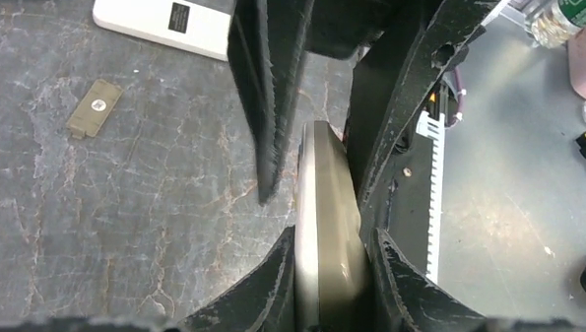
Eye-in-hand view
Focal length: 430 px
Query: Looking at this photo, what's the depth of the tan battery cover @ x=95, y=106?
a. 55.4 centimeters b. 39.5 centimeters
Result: b
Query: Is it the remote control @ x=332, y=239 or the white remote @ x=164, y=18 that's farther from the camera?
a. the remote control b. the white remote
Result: b
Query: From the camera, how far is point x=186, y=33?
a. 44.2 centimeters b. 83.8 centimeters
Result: a
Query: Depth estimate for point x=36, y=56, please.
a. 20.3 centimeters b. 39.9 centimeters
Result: b
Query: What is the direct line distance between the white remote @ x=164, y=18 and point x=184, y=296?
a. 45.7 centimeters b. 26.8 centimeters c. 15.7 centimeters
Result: b
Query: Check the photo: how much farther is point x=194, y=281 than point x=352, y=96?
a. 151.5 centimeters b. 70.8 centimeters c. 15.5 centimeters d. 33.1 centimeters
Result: c
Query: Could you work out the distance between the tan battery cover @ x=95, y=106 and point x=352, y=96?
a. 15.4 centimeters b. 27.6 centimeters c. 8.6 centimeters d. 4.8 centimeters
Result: b
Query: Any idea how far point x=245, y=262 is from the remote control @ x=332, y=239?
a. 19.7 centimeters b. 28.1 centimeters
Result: b
